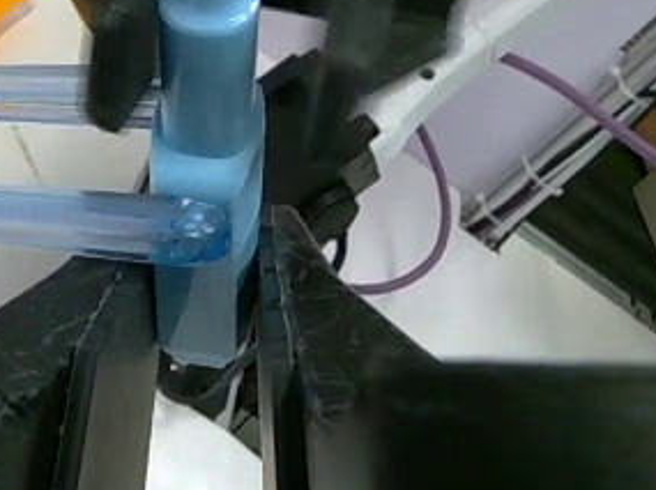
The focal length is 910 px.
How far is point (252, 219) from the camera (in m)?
0.11
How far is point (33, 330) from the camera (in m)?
0.09
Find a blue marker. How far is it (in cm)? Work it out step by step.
Position in the image: (210, 118)
Opposite edges: (154, 124), (263, 129)
Size in the image = sqrt((263 - 154)^2 + (129 - 124)^2) = 109 px
Real size ≈ 1.3 cm
Depth = focal length * real size / size in the image = 910 * 1.3 / 109 = 10.9 cm
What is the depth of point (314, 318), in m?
0.09
